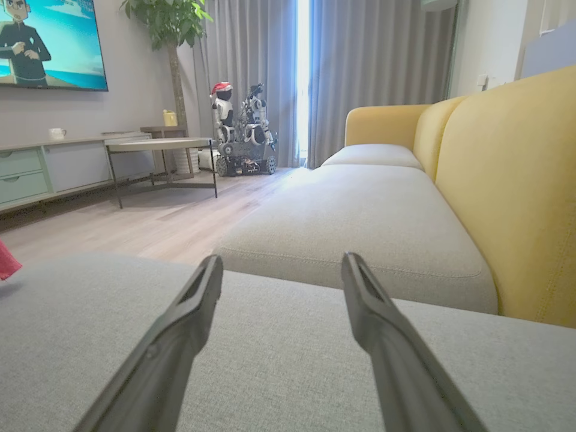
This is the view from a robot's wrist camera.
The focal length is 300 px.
**Question:** Depth reading at the surface at x=559, y=245? Measure in inches.
**Answer:** About 15.8 inches.

**Question:** Which one is deeper in the image, the surface at x=101, y=314 or the surface at x=49, y=91?
**Answer:** The surface at x=49, y=91.

**Question:** Find the distance between the surface at x=468, y=104 and the camera. Measure in inches.
**Answer:** About 41.8 inches.

**Question:** Is the distance from the camera to the surface at x=114, y=288 greater than the distance to the surface at x=542, y=352?
**Answer:** Yes.

**Question:** What's the camera's distance to the surface at x=464, y=306? Measure in inches.
**Answer:** About 18.9 inches.

**Question:** How far are the surface at x=559, y=245 and the surface at x=468, y=104 from each other? Measure in inches.
**Answer:** About 32.4 inches.

